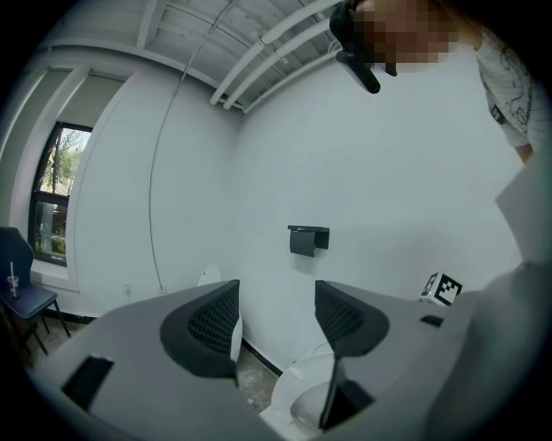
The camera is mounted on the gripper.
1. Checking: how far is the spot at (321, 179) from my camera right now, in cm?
65.4 centimeters
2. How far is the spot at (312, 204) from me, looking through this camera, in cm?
66.9 centimeters
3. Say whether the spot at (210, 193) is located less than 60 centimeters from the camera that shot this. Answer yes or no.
no
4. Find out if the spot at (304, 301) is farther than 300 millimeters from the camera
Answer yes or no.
yes
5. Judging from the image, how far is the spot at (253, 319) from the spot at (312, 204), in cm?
95.5 centimeters
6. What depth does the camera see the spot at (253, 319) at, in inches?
33.4 inches
